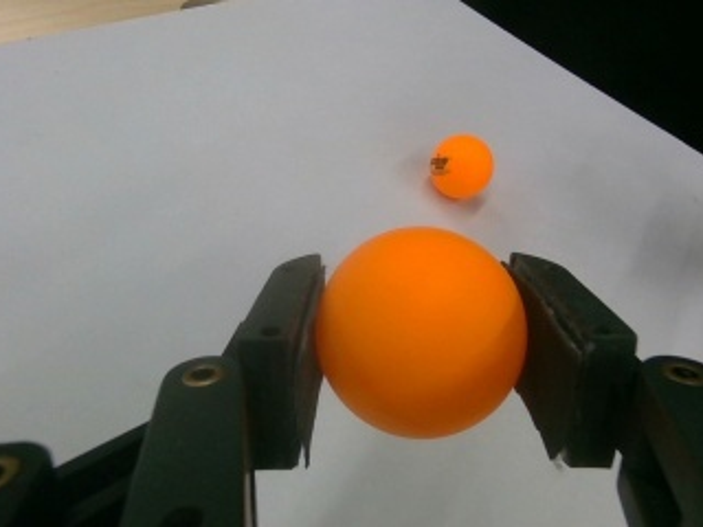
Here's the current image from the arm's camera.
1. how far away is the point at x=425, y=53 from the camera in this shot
Approx. 41.7 centimeters.
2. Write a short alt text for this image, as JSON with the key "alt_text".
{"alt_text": "A dark gripper holding an orange ball above a pale surface, with another orange ball lying beyond it"}
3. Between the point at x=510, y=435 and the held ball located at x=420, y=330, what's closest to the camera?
The held ball located at x=420, y=330.
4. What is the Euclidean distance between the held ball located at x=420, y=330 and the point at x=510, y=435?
Approx. 17.9 centimeters.
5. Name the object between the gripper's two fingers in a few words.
an orange ball
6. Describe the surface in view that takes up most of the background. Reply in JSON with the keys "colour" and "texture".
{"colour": "pale grey or white", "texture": "smooth and plain"}
